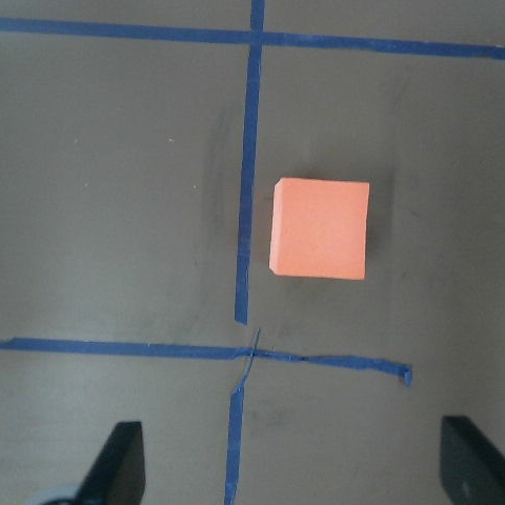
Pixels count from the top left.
Along the hand's up/down axis, how far is the orange block from the gripper's pointing line? In inches, please.
=> up by 2.2 inches
How should I move, left or right, to get my gripper in line with the orange block?
=> right
How much more forward travel do the fingers need to be level with the orange block? In inches, please.
=> 6.4 inches
